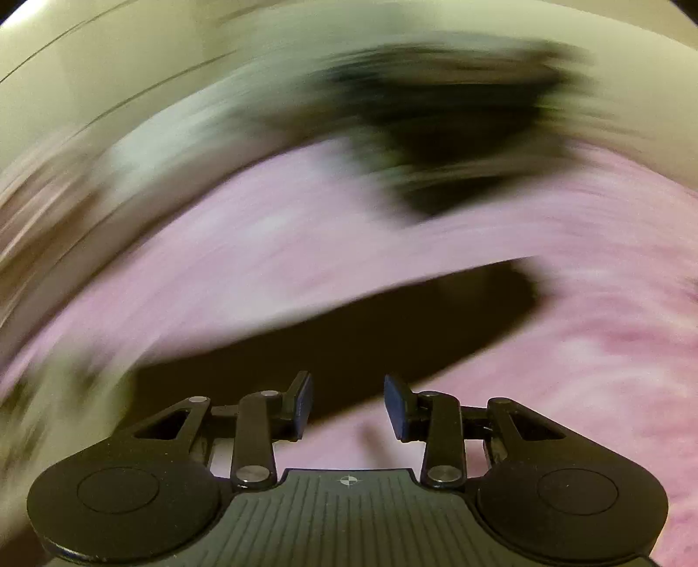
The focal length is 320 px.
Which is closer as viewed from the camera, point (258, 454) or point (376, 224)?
point (258, 454)

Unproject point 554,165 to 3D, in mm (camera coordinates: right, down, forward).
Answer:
(266, -168, 321)

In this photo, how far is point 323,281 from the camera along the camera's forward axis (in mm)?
285

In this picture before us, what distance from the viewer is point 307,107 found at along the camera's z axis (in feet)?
1.619

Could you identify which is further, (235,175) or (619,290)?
(235,175)

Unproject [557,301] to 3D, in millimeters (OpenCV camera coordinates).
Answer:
(161, 2, 207)

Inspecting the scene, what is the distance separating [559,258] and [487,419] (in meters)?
0.220

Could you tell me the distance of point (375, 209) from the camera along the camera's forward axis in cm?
34.0

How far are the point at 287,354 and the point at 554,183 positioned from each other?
0.343 meters

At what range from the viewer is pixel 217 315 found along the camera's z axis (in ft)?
0.944

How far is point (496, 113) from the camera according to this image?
26.9cm

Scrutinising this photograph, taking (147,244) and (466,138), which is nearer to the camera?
(466,138)

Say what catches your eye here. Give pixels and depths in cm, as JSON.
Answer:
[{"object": "sleeve", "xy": [349, 322], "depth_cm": 24.4}]

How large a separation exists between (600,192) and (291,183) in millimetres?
405

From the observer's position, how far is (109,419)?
220 millimetres

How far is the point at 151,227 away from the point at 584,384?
1.891 ft

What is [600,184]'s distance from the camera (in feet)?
0.926

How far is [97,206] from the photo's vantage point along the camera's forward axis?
373 millimetres
